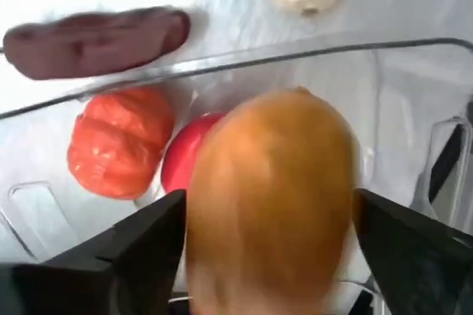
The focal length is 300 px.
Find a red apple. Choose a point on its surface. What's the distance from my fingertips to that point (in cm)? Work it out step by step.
Where the fingertips would meet: pixel (270, 204), depth ≈ 11.0 cm
Red apple: pixel (177, 164), depth ≈ 18.5 cm
Forward = object depth - fingertip depth = 18.5 - 11.0 = 7.5 cm
Right of the fingertips ≈ -5.0 cm
Down from the fingertips ≈ -1.1 cm
Distance = √(forward² + right² + down²) = √(7.5² + (-5.0)² + (-1.1)²) = 9.1 cm
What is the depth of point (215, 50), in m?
0.228
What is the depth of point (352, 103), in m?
0.249
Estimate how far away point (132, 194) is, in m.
0.193
